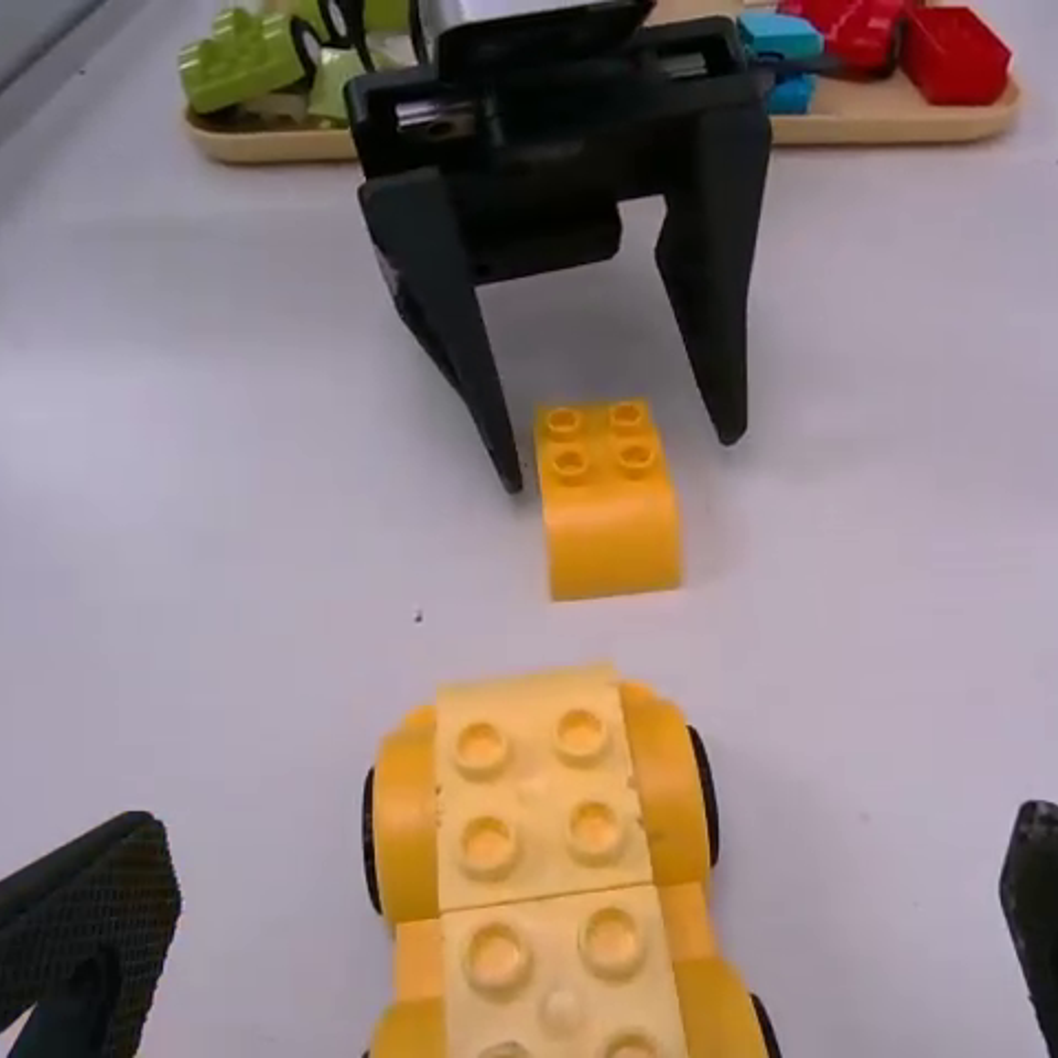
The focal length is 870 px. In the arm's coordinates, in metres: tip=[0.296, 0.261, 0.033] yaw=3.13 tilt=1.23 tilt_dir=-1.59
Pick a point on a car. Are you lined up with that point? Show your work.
Car: pixel (545, 838)
Going straight down, the gripper lands at: (588, 961)
Offset right in the image ≈ -0.006 m
Offset up in the image ≈ 0.018 m
Image right, in the arm's axes = (cos(yaw), sin(yaw)) = (cos(3.13), sin(3.13)) = (-1.000, 0.012)
Image up, in the arm's axes = (-sin(yaw), cos(yaw)) = (-0.012, -1.000)
Move = offset right × image right + offset up × image up = -0.006 × (-1.000, 0.012) + 0.018 × (-0.012, -1.000) = (0.006, -0.018) m
Target = tip + move = (0.296, 0.261) + (0.006, -0.018) = (0.302, 0.243) m
Distance to move = √(0.006² + (-0.018)²) = 0.019 m
Lined up (within 0.02 m)? 0.019 < 0.02, so yes
